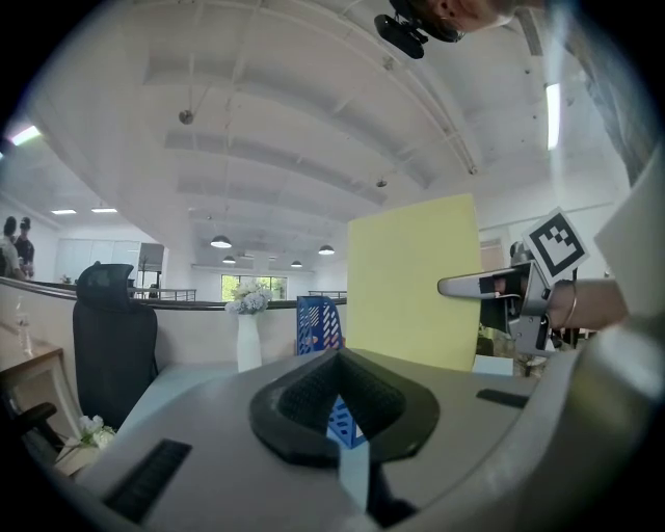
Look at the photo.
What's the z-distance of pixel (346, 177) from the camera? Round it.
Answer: about 338 centimeters
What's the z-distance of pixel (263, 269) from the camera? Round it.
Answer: about 592 centimeters
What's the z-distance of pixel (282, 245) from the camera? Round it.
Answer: about 620 centimeters
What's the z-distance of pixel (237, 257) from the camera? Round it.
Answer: about 566 centimeters
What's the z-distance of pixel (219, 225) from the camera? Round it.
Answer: about 444 centimeters
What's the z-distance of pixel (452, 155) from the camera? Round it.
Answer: about 218 centimeters
